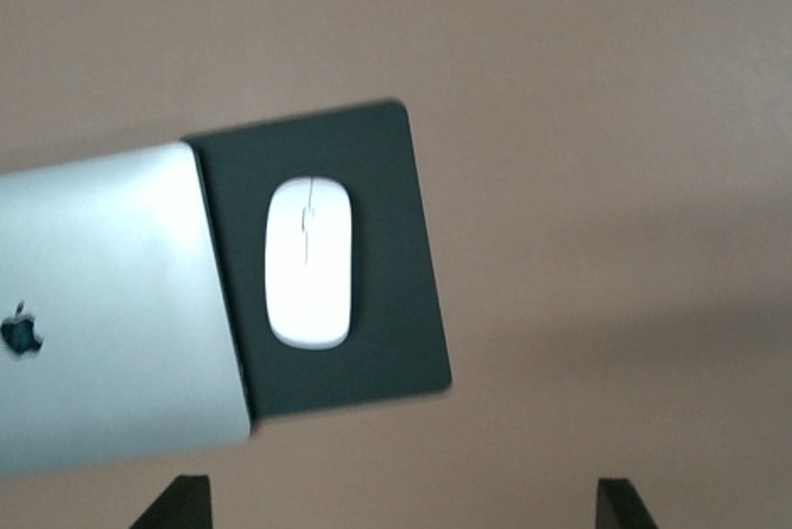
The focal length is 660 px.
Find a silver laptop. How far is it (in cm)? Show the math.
Pixel: (65, 340)
Opposite edges: (25, 173), (76, 463)
Size in the image = sqrt((76 - 25)^2 + (463 - 173)^2) = 294 px
Physical size ≈ 20.9 cm
Distance = focal length * physical size / size in the image = 660 * 20.9 / 294 = 46.9 cm
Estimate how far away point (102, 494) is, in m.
0.484
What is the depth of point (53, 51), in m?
0.446
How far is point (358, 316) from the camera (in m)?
0.460
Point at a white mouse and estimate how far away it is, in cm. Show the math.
Pixel: (309, 218)
Opposite edges: (309, 178), (309, 349)
Size in the image = 349 - 178 = 171 px
Physical size ≈ 11.7 cm
Distance = focal length * physical size / size in the image = 660 * 11.7 / 171 = 45.2 cm
